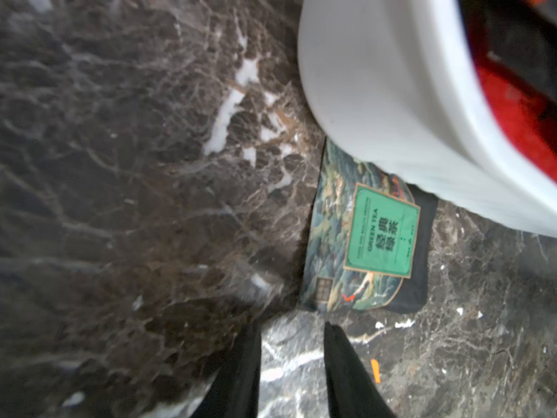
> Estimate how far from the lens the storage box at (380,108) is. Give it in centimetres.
6.1 cm
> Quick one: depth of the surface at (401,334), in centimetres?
13.7 cm
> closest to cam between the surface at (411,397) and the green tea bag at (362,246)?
the green tea bag at (362,246)
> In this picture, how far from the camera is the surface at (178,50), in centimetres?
8.0 cm
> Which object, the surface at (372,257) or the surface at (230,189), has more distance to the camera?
the surface at (372,257)
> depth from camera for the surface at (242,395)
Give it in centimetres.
6.5 cm
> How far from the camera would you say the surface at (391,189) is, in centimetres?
11.8 cm
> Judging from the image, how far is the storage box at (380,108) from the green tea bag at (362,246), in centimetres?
6.5 cm
